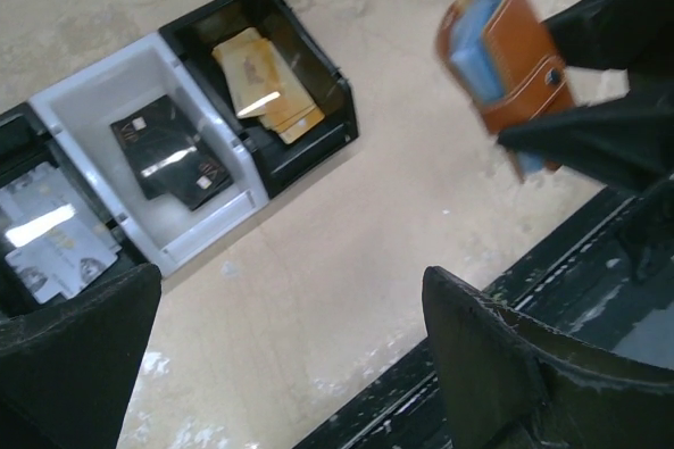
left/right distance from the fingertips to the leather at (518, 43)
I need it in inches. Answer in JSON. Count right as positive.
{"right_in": 4.5}
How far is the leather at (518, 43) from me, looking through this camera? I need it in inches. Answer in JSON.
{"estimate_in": 8.9}
